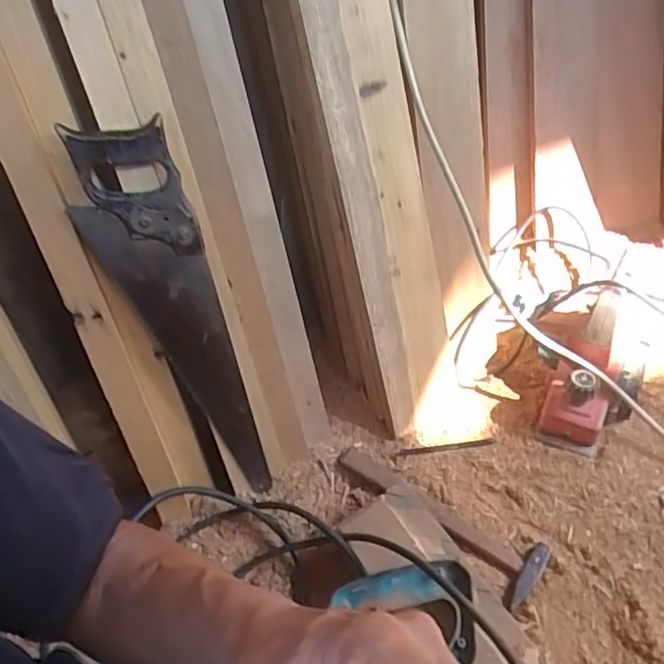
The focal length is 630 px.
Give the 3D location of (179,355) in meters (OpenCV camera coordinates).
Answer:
(-0.169, 0.026, 0.694)

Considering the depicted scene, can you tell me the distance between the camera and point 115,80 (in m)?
0.554

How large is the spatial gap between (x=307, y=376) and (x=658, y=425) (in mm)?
483

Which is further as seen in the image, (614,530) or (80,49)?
(614,530)

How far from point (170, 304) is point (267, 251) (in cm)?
12.0

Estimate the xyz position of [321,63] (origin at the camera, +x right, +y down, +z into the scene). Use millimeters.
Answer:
(-11, -276, 643)

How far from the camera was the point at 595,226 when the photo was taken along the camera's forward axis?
1058 millimetres

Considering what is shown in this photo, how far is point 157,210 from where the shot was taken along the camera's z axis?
59.6 centimetres

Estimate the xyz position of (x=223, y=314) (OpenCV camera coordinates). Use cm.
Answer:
(-11.9, -1.9, 68.9)

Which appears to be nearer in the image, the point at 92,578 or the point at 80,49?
the point at 92,578

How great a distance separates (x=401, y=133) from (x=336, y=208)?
0.371 ft

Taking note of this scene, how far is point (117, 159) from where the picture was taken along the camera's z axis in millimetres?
565

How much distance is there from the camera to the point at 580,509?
78.8cm

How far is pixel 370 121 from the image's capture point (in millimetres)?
704

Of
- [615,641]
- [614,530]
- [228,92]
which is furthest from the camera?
[614,530]

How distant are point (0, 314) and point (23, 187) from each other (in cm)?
16.0

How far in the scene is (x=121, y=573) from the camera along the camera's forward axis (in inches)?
15.29

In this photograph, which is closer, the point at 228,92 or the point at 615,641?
the point at 228,92

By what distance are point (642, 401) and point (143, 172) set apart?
0.720 meters

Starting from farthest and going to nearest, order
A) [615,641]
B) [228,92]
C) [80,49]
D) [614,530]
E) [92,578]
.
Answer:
[614,530] > [615,641] > [228,92] > [80,49] > [92,578]

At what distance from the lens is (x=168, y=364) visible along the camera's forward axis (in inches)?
27.82

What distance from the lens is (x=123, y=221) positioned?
59.9 centimetres

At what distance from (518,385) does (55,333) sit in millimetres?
652
